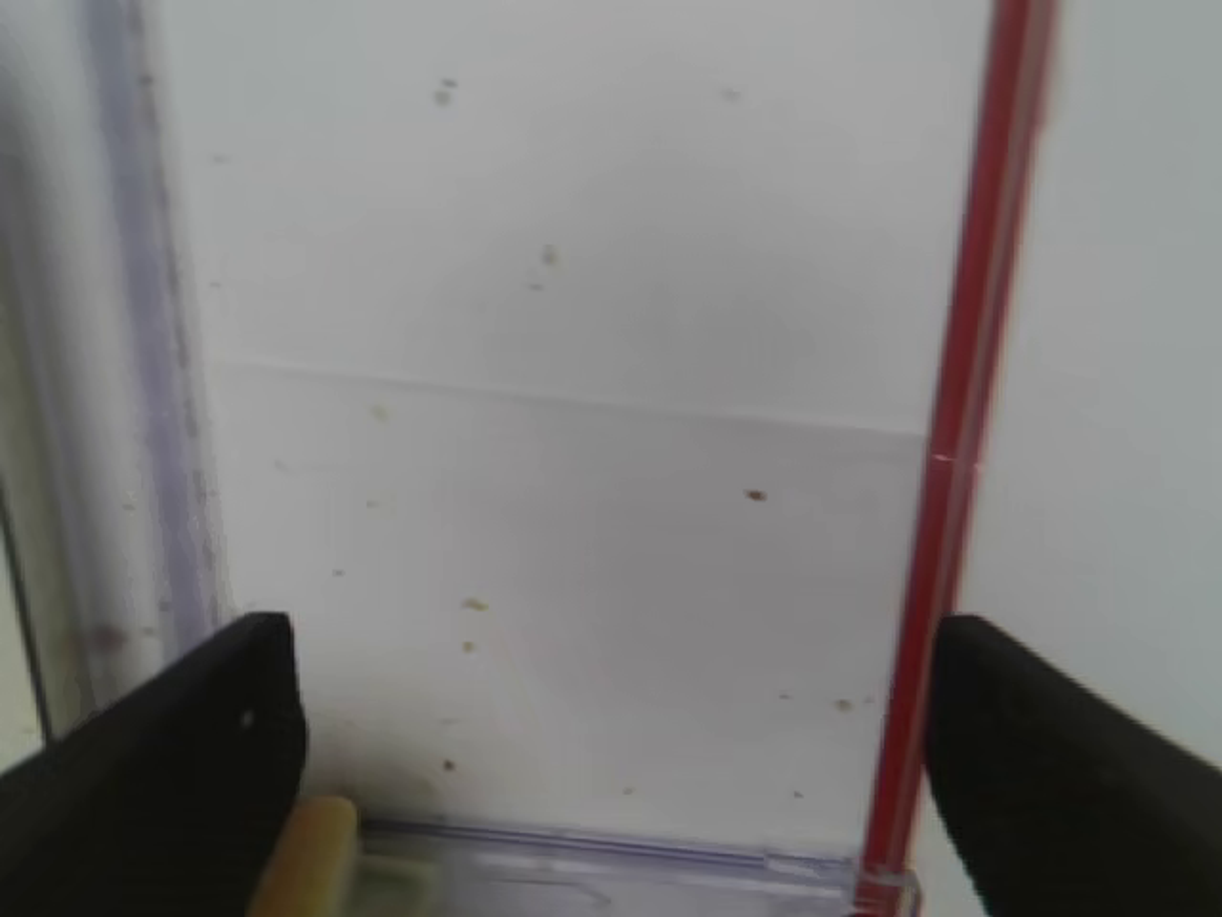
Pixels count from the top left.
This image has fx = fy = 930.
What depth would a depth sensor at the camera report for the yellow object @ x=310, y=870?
I'd estimate 18.3cm.
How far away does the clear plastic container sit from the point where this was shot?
The camera is 23.8cm from the clear plastic container.
